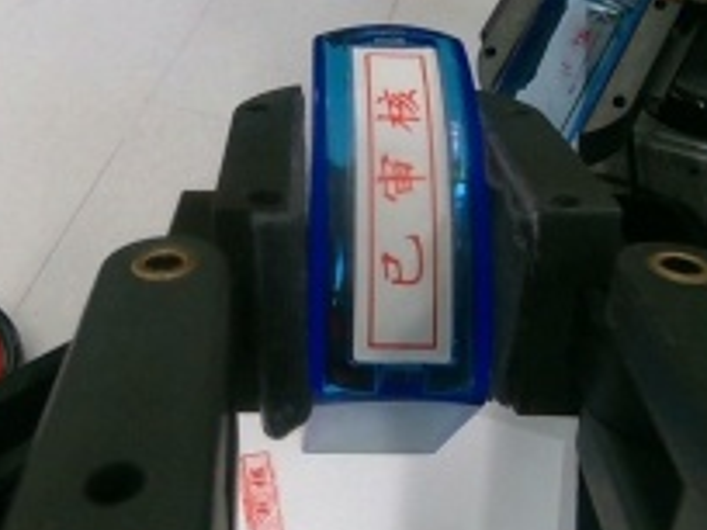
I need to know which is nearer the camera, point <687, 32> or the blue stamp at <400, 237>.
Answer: The blue stamp at <400, 237>
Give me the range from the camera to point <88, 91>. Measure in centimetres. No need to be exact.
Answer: 33 cm
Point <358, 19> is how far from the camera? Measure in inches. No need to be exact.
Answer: 15 in
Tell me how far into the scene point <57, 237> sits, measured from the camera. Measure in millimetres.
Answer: 281 mm
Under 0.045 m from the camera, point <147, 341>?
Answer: No
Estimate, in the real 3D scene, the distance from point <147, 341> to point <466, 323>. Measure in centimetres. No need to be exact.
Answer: 4 cm
